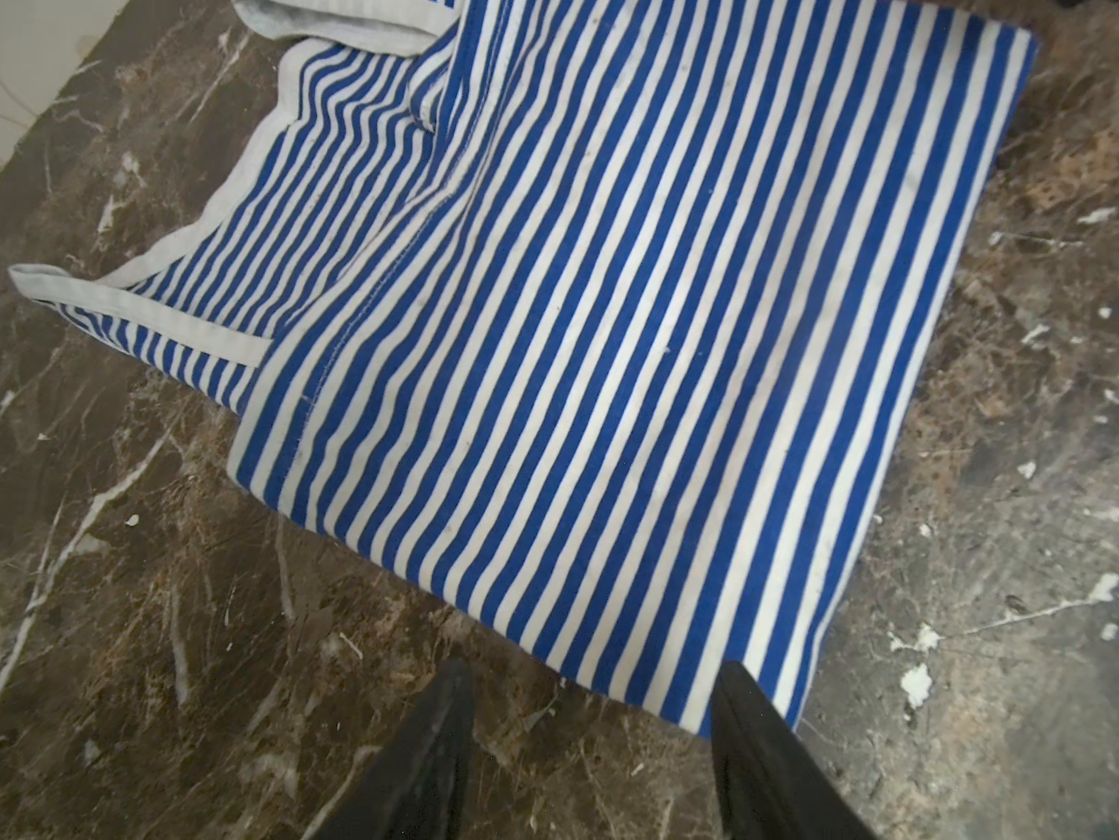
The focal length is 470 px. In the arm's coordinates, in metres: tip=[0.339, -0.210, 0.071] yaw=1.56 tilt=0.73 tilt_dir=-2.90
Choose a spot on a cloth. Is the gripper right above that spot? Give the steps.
Cloth: at (552, 287)
Where the gripper would land: (628, 631)
Error right in the picture ~ -0.025 m
Error up in the picture ~ 0.108 m
Picture right, in the arm's axes = (cos(yaw), sin(yaw)) = (cos(1.56), sin(1.56)) = (0.011, 1.000)
Picture up, in the arm's axes = (-sin(yaw), cos(yaw)) = (-1.000, 0.011)
Move = error right * picture right + error up * picture up = -0.025 * (0.011, 1.000) + 0.108 * (-1.000, 0.011) = (-0.108, -0.024) m
Target = tip + move = (0.339, -0.210) + (-0.108, -0.024) = (0.231, -0.234) m
Length of the move = sqrt((-0.108)**2 + (-0.024)**2) = 0.111 m
Lined up (within 0.02 m)? 0.111 >= 0.02, so no
